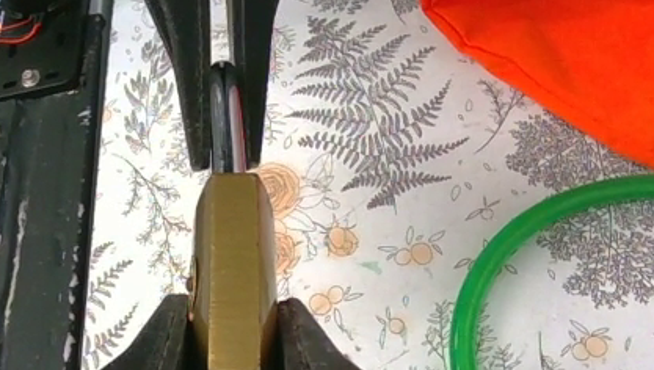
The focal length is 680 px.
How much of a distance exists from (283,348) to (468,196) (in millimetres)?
280

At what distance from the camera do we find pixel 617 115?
0.390 metres

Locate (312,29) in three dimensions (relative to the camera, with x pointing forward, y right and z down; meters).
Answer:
(0.469, -0.011, -0.105)

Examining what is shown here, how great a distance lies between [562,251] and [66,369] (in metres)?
0.277

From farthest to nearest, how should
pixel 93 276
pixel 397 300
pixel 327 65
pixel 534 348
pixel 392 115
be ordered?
pixel 327 65
pixel 392 115
pixel 93 276
pixel 397 300
pixel 534 348

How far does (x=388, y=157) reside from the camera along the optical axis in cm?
40.8

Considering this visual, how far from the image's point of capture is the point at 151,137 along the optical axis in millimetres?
444

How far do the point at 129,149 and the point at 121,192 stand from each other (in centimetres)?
3.3

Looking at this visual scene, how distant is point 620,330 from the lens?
0.339m

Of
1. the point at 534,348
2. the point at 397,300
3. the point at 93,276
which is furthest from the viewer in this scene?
the point at 93,276

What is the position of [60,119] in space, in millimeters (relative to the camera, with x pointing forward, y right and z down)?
(462, -188, -46)

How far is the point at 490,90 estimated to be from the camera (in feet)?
1.383

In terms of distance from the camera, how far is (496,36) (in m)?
0.426

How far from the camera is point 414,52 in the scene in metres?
0.444

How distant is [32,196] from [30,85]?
9.3 cm

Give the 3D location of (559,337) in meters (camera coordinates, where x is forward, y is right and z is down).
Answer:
(0.341, 0.111, 0.075)

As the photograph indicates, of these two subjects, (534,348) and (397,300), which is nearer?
(534,348)

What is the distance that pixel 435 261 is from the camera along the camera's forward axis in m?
0.370

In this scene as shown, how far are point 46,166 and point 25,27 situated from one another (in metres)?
0.132

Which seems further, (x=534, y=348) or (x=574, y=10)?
(x=574, y=10)

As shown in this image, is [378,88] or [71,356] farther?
[378,88]

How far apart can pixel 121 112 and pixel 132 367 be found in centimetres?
38.6

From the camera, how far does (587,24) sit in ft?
1.397
